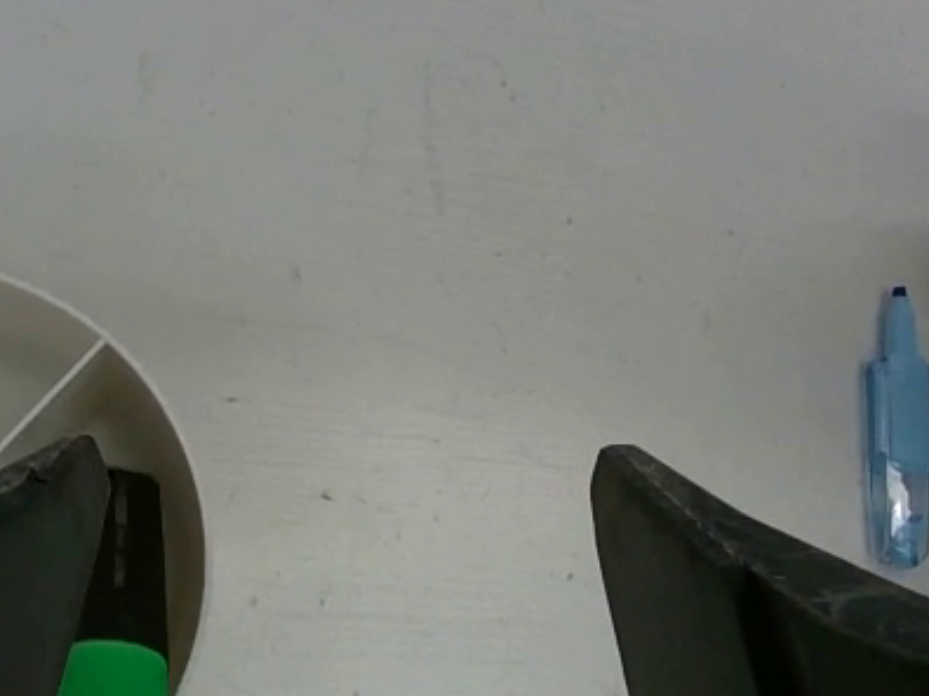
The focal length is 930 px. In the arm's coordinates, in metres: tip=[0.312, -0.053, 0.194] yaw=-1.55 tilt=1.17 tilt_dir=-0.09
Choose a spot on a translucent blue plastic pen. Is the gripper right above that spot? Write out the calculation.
Translucent blue plastic pen: pixel (899, 375)
Spot straight below the gripper: (238, 541)
Error right in the picture ≈ 0.261 m
Error up in the picture ≈ 0.070 m
Picture right, in the arm's axes = (cos(yaw), sin(yaw)) = (cos(-1.55), sin(-1.55)) = (0.021, -1.000)
Picture up, in the arm's axes = (-sin(yaw), cos(yaw)) = (1.000, 0.021)
Move = error right × picture right + error up × picture up = 0.261 × (0.021, -1.000) + 0.070 × (1.000, 0.021) = (0.075, -0.260) m
Goal = tip + move = (0.312, -0.053) + (0.075, -0.260) = (0.387, -0.313) m
Length of the move = √(0.075² + (-0.260)²) = 0.271 m
Lined up (within 0.02 m)? 0.271 ≥ 0.02, so no
